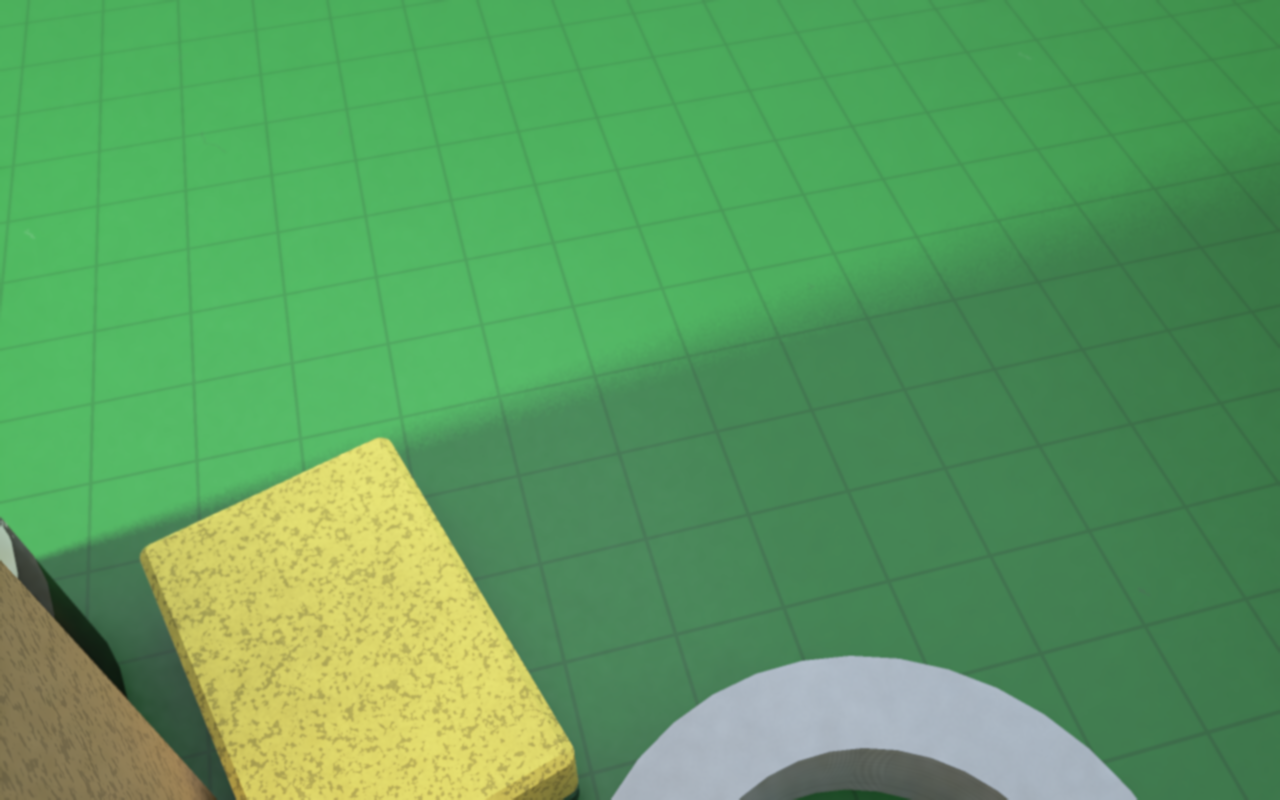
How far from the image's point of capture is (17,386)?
1.019ft

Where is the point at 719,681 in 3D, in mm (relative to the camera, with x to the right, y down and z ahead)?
(18, 63, 258)

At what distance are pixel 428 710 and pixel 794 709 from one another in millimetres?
73

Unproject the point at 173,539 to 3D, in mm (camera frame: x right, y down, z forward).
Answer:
(-102, 31, 251)

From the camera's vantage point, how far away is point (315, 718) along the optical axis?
0.23 m

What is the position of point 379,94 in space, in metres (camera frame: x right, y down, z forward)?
(-0.087, -0.102, 0.385)

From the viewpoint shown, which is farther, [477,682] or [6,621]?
[477,682]

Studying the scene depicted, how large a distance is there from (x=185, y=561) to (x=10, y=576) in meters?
0.09

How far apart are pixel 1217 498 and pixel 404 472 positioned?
200 millimetres

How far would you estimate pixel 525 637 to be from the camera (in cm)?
26.5

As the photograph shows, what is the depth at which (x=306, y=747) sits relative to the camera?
0.22 m

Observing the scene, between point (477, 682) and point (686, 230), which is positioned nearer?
point (477, 682)

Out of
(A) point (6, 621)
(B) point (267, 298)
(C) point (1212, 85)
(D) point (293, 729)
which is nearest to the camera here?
(A) point (6, 621)

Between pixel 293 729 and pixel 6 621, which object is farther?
pixel 293 729

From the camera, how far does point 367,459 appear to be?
0.26 meters

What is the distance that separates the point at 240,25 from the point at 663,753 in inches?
12.26

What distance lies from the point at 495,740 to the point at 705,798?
0.04m

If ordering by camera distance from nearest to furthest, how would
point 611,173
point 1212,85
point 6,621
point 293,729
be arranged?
1. point 6,621
2. point 293,729
3. point 611,173
4. point 1212,85

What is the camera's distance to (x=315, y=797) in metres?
0.22

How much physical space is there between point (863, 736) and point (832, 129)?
0.21 meters

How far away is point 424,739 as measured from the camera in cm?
22.4

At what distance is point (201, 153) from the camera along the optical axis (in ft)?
1.21

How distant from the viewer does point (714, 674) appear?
0.850ft
